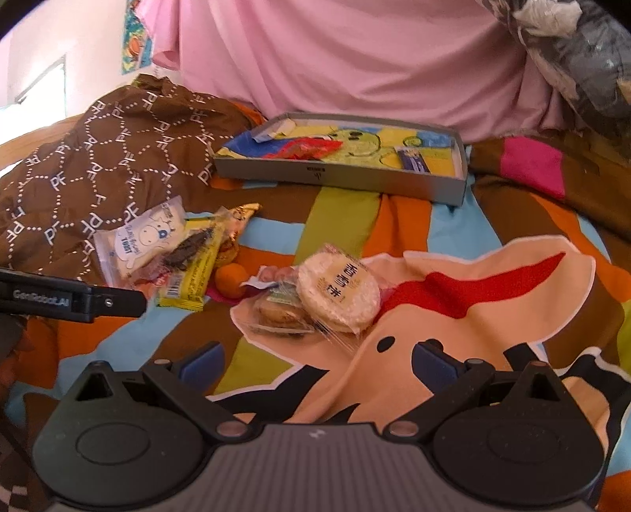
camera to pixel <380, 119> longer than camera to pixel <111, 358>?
yes
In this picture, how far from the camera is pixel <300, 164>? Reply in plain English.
About 34.7 centimetres.
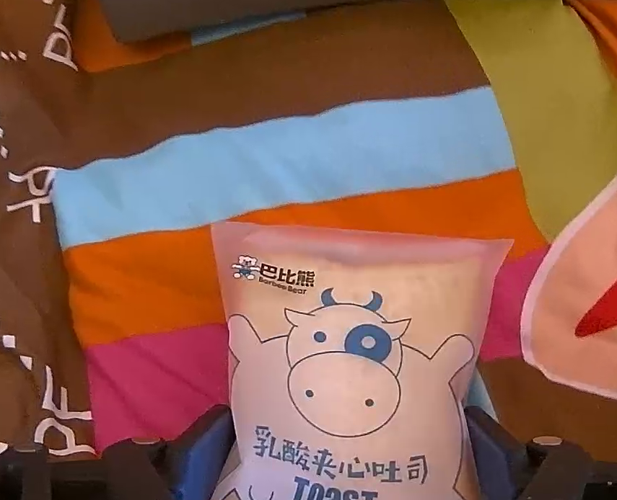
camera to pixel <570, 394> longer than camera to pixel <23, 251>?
no
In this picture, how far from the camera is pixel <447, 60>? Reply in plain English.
About 23.8 centimetres.
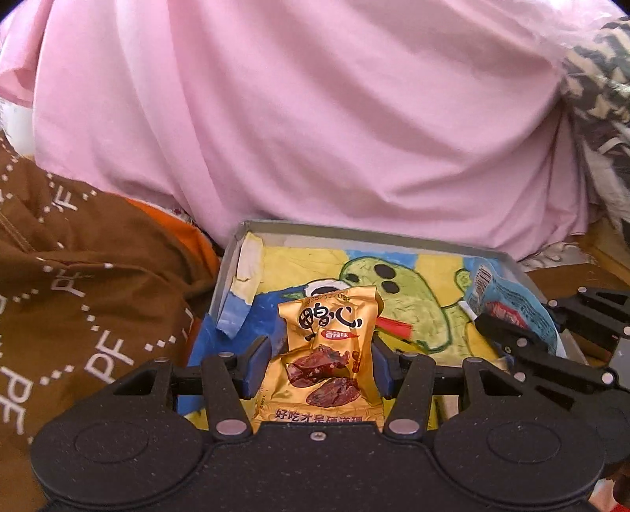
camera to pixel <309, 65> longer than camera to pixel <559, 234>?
no
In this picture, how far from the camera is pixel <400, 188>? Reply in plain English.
About 31.0 centimetres.
